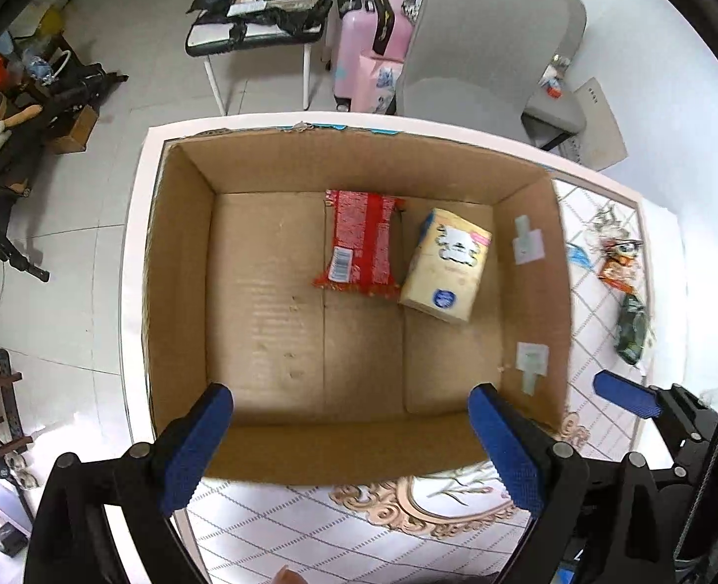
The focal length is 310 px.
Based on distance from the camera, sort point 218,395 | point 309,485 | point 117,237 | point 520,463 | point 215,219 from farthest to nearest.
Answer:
point 117,237, point 215,219, point 309,485, point 218,395, point 520,463

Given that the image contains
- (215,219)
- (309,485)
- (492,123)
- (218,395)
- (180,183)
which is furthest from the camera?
(492,123)

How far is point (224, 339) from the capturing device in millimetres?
272

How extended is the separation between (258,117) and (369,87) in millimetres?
679

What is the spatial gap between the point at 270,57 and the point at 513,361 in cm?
148.6

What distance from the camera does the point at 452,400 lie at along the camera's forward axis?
303mm

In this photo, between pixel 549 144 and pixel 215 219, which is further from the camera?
pixel 549 144

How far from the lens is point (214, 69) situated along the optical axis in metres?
0.995

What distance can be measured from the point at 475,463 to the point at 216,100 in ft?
4.190

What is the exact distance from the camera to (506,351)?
12.07 inches

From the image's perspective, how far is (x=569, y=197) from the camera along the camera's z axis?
364mm

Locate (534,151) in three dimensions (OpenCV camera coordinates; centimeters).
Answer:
(26.0, -20.8, 35.8)

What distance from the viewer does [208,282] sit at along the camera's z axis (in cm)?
27.4

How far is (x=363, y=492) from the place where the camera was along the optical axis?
0.291 metres

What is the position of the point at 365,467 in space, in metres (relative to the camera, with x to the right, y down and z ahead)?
(0.006, 0.128, 0.195)

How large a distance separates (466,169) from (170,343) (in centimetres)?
29.1

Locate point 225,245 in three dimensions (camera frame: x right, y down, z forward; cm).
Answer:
(-13.3, -4.7, 28.0)

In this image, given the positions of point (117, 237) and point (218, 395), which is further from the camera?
point (117, 237)

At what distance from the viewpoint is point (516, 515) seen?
0.317m

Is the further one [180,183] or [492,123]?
[492,123]

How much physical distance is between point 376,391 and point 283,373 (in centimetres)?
9.3

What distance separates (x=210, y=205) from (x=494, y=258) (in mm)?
314

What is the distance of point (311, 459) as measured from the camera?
206mm
